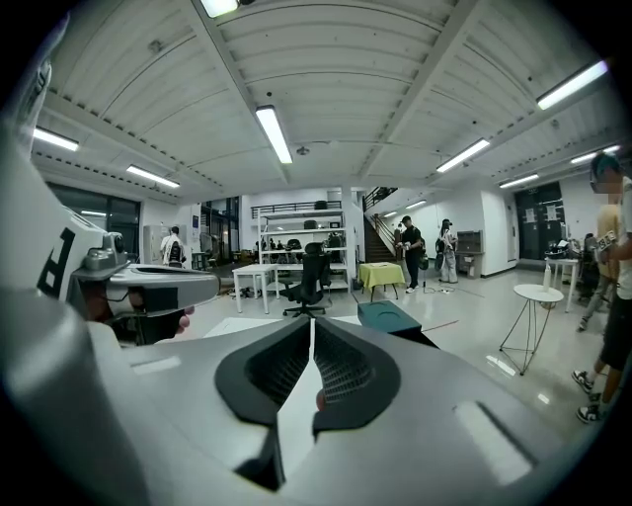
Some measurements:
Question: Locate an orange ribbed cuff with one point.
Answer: No orange ribbed cuff visible.

